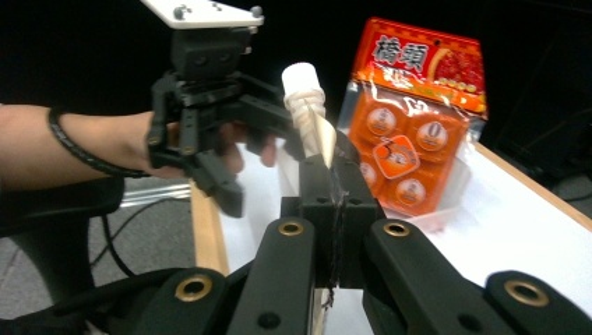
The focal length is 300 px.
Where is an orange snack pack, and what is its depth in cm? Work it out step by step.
Location: (413, 103)
Endpoints: (389, 208), (435, 33)
Apparent span = sqrt((435 - 389)^2 + (208 - 33)^2) = 181 px
True span ≈ 23.9 cm
Distance = focal length * true span / apparent span = 300 * 23.9 / 181 = 39.6 cm
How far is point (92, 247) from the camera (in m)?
1.184
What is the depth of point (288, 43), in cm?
113.2
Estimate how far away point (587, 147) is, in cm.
145.9
